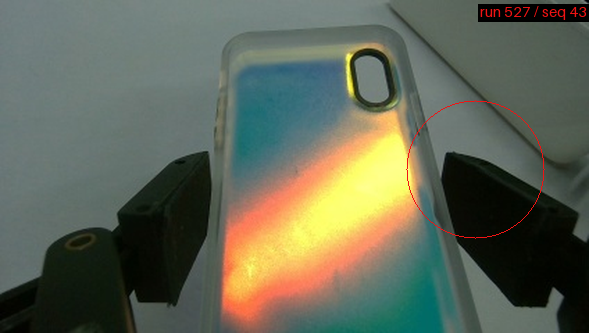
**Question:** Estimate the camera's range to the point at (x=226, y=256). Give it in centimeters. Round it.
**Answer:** 8

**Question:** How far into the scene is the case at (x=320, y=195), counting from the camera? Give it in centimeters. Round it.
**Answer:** 8

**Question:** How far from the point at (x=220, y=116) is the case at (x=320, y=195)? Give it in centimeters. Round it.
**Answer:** 4

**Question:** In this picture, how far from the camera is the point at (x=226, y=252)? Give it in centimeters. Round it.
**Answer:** 8

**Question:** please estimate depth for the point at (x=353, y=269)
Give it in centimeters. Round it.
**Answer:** 7

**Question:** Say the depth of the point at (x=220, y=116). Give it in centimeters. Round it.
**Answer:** 10

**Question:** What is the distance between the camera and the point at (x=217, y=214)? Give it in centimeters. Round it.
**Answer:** 8

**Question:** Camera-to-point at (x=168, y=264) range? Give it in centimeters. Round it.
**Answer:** 7

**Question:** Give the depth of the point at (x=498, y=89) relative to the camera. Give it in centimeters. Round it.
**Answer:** 30

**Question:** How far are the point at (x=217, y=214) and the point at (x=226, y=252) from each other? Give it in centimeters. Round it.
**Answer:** 1

